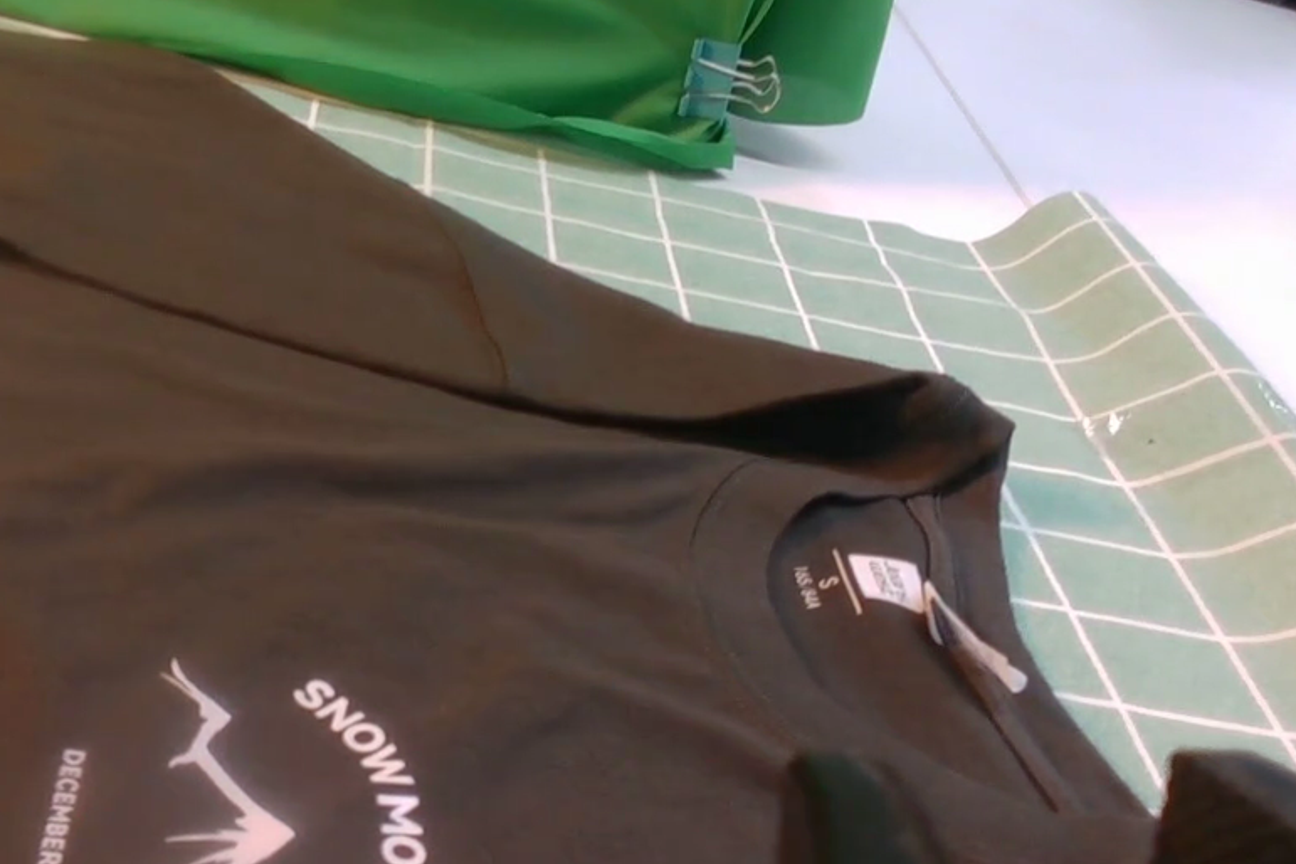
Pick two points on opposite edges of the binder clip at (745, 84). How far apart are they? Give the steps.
Physical size: about 4.3 cm
Edges: (685, 76), (780, 90)
Size in the image = sqrt((780 - 685)^2 + (90 - 76)^2) = 96 px
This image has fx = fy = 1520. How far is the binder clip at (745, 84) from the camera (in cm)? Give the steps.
Depth = focal length * physical size / size in the image = 1520 * 4.3 / 96 = 68.1 cm
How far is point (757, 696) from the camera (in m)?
0.372
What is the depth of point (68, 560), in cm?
35.1
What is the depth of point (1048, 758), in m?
0.378
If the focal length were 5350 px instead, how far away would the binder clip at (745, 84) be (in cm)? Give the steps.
Depth = focal length * physical size / size in the image = 5350 * 4.3 / 96 = 239.6 cm
